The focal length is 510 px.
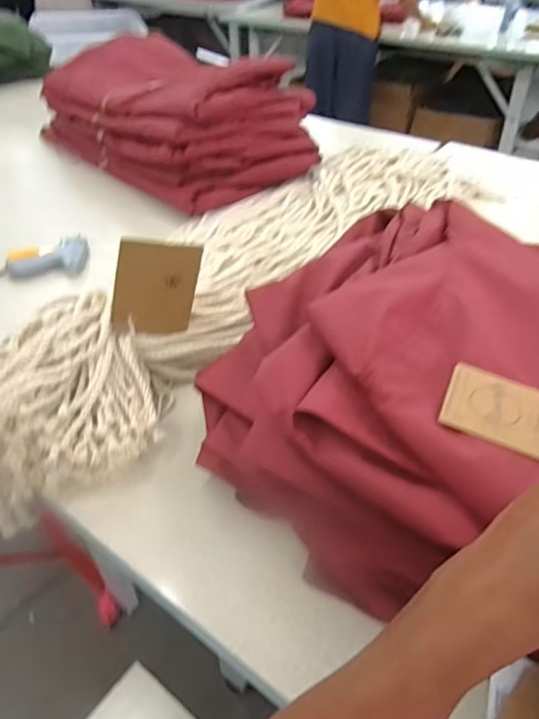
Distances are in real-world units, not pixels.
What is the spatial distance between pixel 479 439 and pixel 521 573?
4.46 inches

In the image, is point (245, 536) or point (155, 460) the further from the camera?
point (155, 460)

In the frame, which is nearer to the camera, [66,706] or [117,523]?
[117,523]

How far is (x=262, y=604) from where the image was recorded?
0.413 m

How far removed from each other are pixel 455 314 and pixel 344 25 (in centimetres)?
232.8

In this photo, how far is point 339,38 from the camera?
2.255 m

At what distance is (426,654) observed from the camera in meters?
0.209

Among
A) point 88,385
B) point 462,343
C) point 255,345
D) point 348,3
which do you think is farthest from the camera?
point 348,3

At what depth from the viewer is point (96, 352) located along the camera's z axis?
1.668 feet

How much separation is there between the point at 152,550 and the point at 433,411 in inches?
10.95

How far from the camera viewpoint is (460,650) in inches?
8.05

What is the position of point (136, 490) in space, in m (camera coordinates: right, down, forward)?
(-0.129, 0.126, 0.491)

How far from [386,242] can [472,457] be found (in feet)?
0.860

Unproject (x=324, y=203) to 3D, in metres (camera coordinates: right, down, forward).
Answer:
(0.092, -0.259, 0.844)

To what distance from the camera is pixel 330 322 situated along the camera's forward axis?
1.228ft

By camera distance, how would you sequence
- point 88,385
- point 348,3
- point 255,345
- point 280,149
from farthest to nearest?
point 348,3
point 280,149
point 88,385
point 255,345

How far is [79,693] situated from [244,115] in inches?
47.56

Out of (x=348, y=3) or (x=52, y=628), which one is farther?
(x=348, y=3)

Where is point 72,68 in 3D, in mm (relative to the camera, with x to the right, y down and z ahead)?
(-406, -599, 1046)

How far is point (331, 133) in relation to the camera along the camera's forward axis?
1224 millimetres

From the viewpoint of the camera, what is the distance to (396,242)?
0.491m

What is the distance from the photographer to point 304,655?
389 mm

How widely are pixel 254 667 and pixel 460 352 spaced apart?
0.909ft
